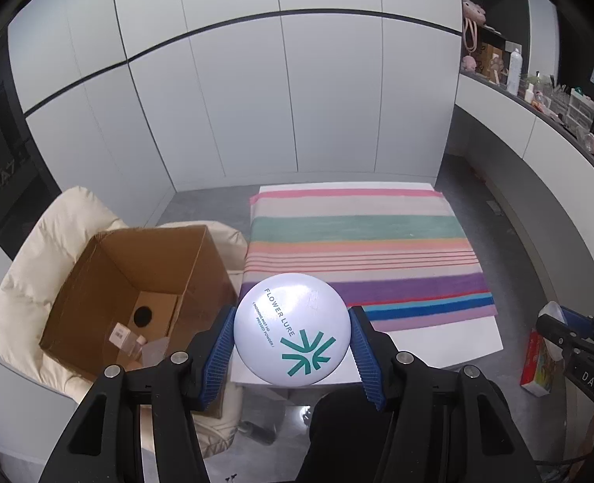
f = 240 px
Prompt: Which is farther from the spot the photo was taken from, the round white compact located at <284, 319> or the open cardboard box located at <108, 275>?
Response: The open cardboard box.

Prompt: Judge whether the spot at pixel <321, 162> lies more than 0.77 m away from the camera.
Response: yes

